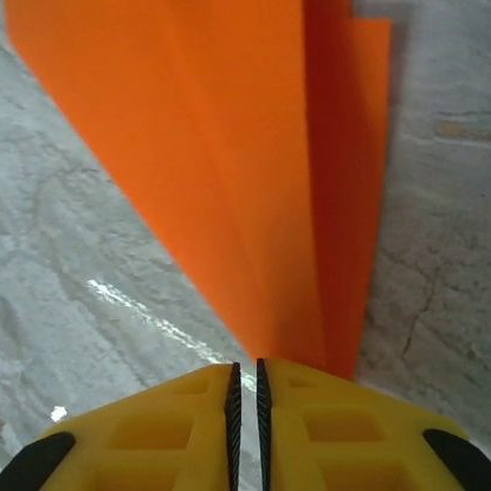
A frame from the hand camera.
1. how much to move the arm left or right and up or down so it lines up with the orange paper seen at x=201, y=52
1.0 cm left / 6.0 cm up
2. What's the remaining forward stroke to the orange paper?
3.0 cm
